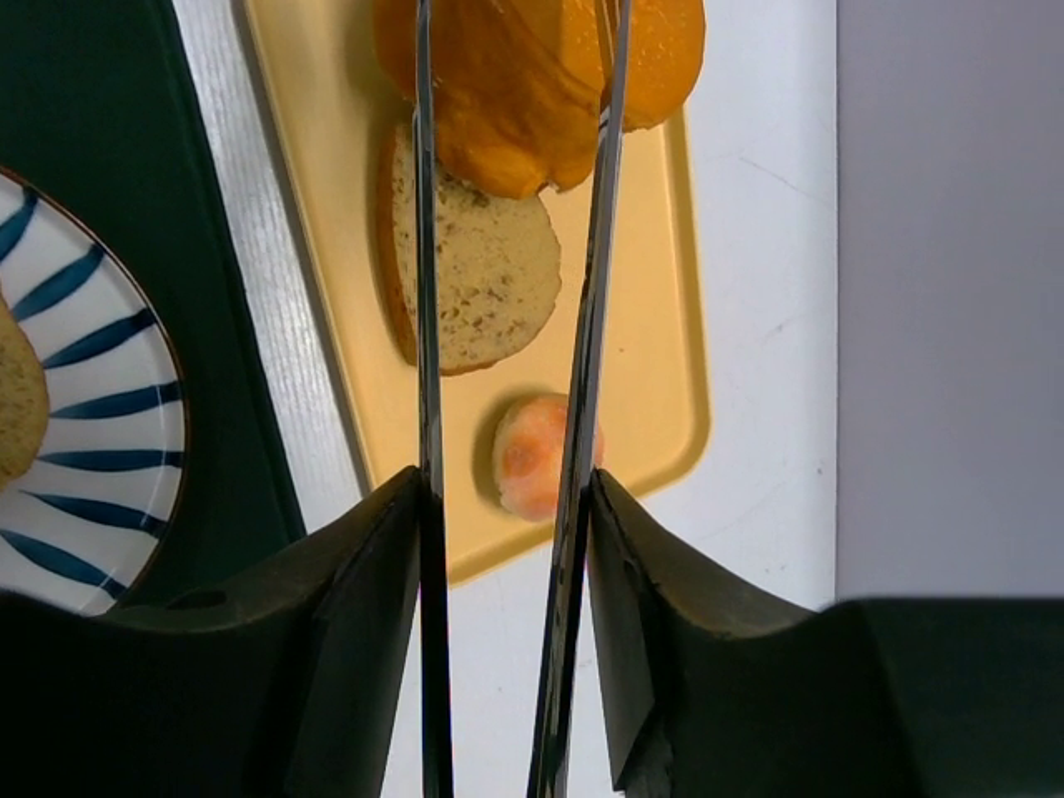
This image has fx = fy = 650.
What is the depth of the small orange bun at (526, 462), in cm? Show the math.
True span ~ 6.1 cm
Endpoints: (521, 516), (533, 397)
Span in the image = sqrt((533 - 521)**2 + (516 - 397)**2) = 120 px
Depth = focal length * true span / span in the image = 650 * 6.1 / 120 = 33.0 cm
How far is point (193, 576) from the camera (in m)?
0.261
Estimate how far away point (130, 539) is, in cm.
24.8
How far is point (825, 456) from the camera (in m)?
0.517
